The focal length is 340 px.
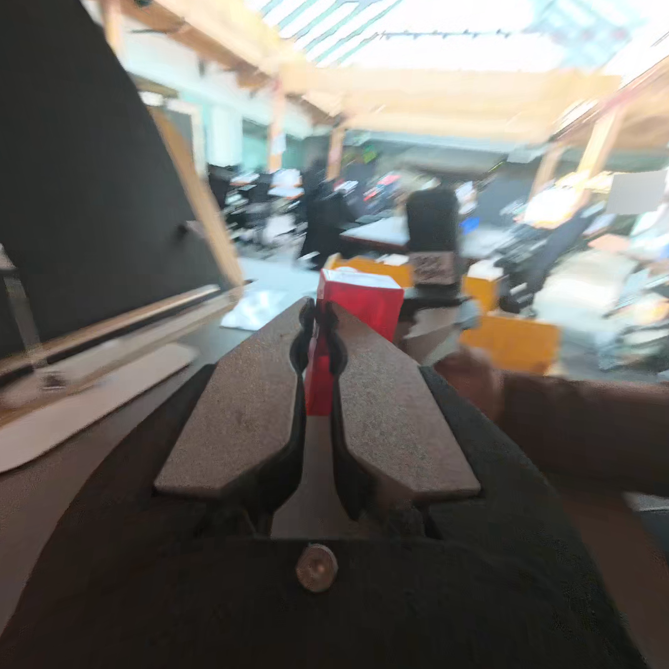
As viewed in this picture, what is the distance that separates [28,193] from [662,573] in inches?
20.17

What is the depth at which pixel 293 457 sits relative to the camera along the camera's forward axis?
0.241ft

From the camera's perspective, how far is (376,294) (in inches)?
5.19

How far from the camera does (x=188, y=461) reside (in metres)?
0.068

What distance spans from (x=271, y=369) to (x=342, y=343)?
2.4 cm

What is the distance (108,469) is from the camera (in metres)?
0.066

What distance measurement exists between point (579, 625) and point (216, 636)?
49mm

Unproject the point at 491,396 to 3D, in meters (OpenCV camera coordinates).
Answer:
(0.133, 0.053, 0.293)

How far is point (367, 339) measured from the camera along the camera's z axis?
106mm

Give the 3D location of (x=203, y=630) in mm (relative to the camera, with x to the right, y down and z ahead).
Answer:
(-17, 39, 43)

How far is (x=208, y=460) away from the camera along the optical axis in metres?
0.069

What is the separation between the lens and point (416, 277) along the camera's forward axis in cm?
31.0

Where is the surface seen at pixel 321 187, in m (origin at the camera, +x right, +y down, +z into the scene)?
(-0.098, -1.014, 2.301)

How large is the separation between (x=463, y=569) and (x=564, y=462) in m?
0.330

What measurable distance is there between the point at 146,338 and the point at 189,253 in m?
0.125

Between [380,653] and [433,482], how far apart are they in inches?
1.18

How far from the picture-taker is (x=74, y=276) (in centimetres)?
23.3

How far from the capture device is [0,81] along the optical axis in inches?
8.89
